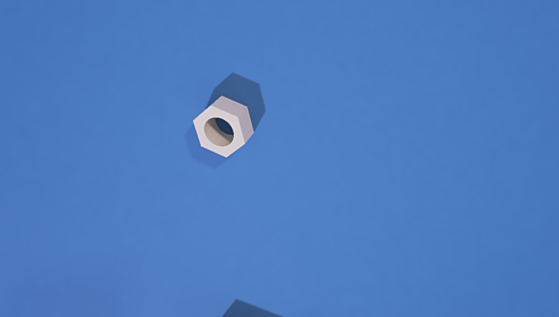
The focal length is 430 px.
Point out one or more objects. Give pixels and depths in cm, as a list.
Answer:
- nut (215,135): 14.6 cm

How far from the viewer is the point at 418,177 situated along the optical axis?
0.444ft

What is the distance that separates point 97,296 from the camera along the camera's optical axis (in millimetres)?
222

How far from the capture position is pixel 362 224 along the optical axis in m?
0.15

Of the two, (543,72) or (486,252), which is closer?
(543,72)

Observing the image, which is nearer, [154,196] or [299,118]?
[299,118]

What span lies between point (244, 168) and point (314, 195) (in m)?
0.03

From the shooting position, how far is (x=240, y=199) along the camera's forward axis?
0.530 feet

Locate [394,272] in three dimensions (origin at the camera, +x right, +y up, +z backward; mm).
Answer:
(42, -41, -157)

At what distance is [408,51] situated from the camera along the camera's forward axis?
4.62 inches

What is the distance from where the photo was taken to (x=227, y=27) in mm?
130

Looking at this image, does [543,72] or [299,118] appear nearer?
[543,72]

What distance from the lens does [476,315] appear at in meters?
0.15

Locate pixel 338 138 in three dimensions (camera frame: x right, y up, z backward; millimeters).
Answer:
(19, 6, -137)

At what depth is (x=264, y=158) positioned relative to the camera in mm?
149

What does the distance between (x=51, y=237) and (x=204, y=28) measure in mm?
138

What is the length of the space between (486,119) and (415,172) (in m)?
0.03

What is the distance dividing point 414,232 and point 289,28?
0.257 feet
